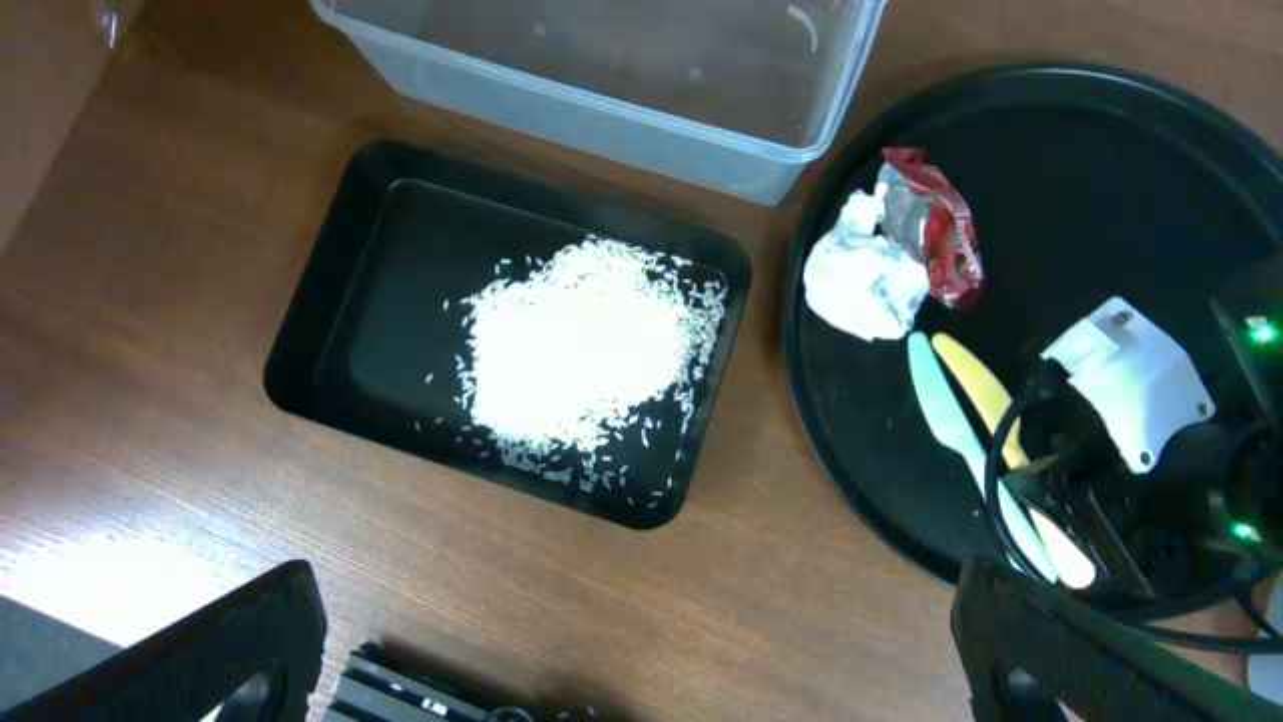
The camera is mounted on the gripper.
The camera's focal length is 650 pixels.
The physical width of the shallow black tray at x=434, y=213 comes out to 8 inches.
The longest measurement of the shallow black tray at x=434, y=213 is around 11 inches.
